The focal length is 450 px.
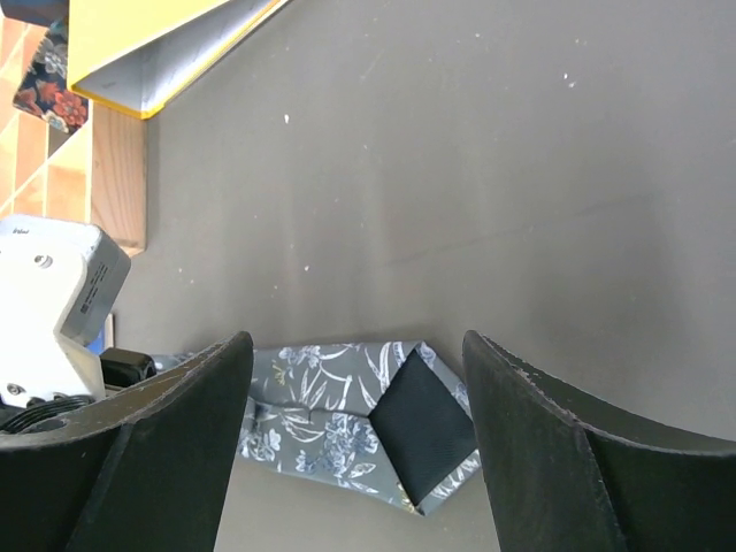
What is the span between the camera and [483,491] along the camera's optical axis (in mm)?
195

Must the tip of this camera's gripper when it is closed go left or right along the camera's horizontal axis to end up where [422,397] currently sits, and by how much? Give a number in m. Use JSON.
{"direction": "right", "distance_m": 0.029}

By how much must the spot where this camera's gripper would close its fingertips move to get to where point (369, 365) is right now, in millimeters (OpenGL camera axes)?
(5, -23, -82)

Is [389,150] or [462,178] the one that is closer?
[462,178]

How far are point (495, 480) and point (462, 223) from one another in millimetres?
127

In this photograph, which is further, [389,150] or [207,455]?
[389,150]

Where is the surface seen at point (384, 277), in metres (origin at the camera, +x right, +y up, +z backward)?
(0.009, 0.001, -0.239)

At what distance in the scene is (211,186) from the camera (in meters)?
0.354

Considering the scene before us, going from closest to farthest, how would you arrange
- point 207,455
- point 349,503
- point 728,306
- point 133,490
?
point 133,490
point 207,455
point 728,306
point 349,503

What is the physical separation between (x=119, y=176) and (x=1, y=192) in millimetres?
277

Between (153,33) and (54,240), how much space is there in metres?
0.251

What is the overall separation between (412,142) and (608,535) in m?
0.205

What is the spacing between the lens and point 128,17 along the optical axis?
1.137ft

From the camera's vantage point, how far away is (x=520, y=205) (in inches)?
7.78

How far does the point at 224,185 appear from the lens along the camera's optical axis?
34.2 cm

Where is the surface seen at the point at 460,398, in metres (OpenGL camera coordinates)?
(0.041, -0.053, -0.201)

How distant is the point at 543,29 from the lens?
199mm

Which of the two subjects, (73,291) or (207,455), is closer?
(207,455)

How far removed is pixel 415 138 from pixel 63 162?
39.8 centimetres

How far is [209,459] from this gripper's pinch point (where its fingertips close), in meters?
0.059

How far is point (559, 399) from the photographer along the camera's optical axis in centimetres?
9.0

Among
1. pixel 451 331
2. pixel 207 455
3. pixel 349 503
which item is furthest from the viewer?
pixel 349 503

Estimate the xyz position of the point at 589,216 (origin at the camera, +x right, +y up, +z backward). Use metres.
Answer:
(0.089, 0.025, -0.180)

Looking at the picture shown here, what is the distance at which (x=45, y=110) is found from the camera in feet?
1.394

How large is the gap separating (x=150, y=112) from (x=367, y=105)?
0.885 ft

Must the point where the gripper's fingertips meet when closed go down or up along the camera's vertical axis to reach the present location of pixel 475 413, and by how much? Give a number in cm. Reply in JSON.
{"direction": "down", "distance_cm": 2.0}

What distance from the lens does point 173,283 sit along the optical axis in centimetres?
37.5
